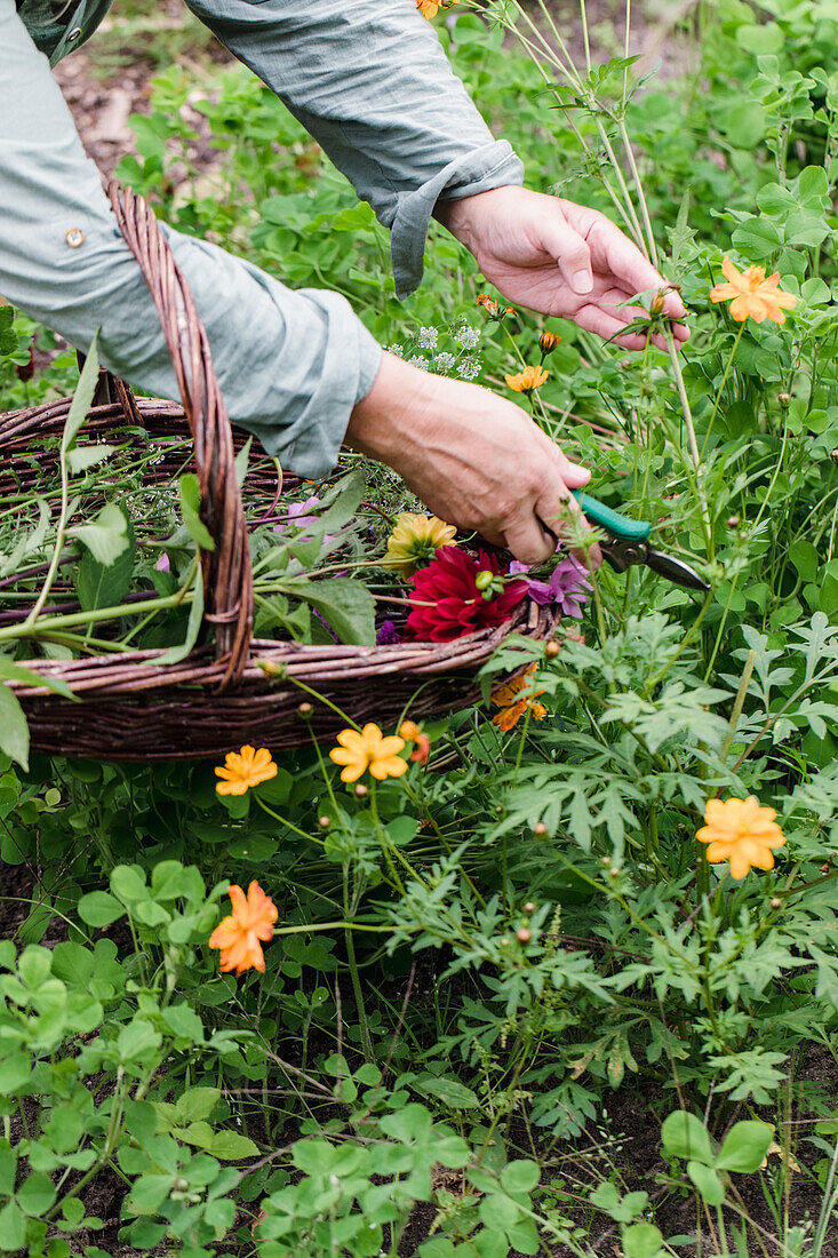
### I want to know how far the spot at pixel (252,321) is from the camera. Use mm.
approx. 899 millimetres

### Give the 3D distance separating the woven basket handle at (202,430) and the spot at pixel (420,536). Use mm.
approx. 225 millimetres

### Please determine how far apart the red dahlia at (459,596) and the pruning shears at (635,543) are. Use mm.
approx. 113 millimetres

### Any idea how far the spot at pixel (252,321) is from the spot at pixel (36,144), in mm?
approx. 160 millimetres

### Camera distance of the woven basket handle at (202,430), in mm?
approx. 820 millimetres

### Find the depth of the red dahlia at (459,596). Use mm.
approx. 947 millimetres

